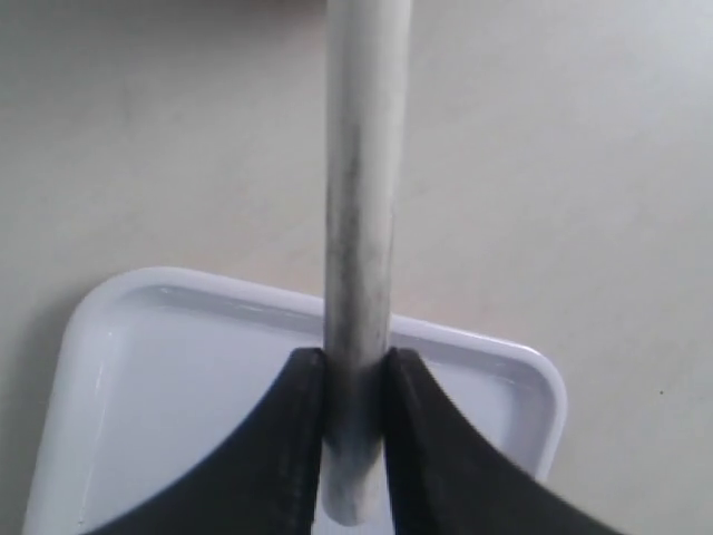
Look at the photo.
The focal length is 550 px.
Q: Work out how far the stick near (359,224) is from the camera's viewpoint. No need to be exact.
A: approx. 4 in
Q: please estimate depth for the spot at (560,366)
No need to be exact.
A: approx. 10 in
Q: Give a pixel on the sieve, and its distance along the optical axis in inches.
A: can't see any sieve
